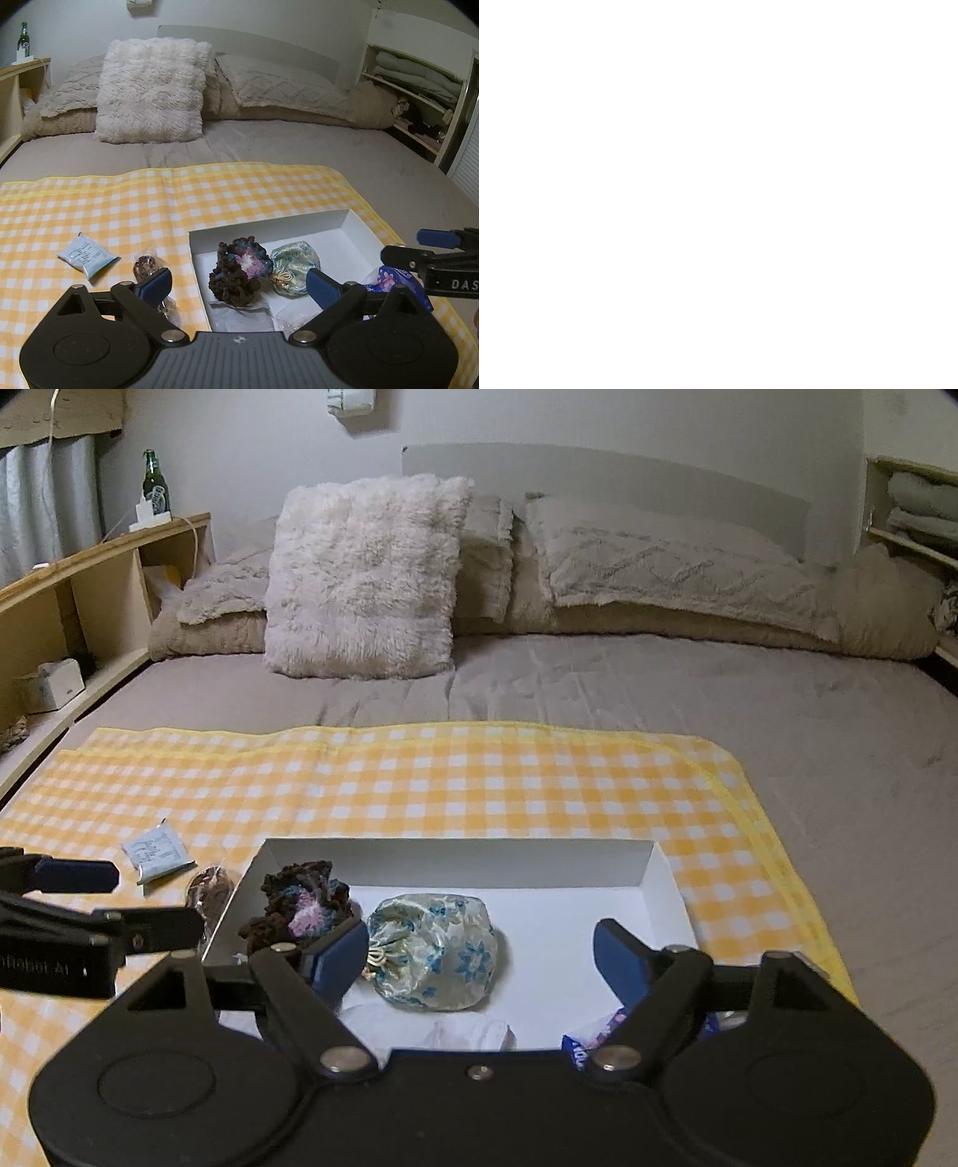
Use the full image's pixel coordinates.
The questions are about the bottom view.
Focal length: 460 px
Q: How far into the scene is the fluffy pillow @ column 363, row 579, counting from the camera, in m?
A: ~0.678m
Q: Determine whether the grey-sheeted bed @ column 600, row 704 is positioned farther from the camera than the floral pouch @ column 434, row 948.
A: Yep
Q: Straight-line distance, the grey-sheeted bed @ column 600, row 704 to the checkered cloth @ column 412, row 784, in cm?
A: ~30.1cm
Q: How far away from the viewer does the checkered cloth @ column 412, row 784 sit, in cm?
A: ~48.8cm
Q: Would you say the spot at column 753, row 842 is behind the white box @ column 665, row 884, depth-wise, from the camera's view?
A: Yep
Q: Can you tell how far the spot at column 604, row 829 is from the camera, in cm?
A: ~42.8cm
